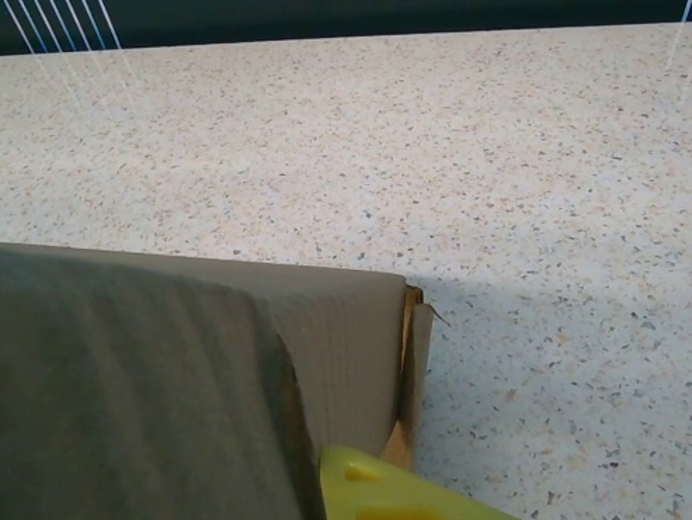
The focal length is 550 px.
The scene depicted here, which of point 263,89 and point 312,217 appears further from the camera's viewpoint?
point 263,89

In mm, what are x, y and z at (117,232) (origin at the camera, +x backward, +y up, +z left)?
(-337, 17, 144)

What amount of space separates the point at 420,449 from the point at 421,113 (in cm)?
23.9

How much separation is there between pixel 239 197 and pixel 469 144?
14.8cm

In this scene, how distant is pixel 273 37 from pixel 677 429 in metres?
0.445

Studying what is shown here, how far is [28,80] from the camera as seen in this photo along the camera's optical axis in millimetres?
507

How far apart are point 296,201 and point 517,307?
5.66 inches

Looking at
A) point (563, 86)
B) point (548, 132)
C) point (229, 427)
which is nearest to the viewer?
point (229, 427)

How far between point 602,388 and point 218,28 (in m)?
0.453

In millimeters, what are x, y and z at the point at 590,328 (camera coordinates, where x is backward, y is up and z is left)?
(-249, -30, -108)

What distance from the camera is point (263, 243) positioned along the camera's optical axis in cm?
31.3

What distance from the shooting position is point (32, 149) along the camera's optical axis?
421 millimetres

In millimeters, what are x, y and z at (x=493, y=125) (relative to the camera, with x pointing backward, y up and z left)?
(-360, 86, -94)

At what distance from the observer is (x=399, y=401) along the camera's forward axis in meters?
0.212

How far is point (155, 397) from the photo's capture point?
0.053 meters

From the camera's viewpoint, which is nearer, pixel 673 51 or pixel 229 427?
pixel 229 427

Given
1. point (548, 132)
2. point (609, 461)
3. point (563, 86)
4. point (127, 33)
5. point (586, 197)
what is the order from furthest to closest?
point (127, 33)
point (563, 86)
point (548, 132)
point (586, 197)
point (609, 461)

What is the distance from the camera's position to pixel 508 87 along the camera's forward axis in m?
0.387

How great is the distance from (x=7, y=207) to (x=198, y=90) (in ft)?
0.565

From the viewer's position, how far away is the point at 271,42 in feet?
1.591

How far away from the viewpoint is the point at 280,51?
0.472 meters

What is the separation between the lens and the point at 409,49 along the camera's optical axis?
44.2 centimetres

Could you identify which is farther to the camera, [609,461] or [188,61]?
[188,61]
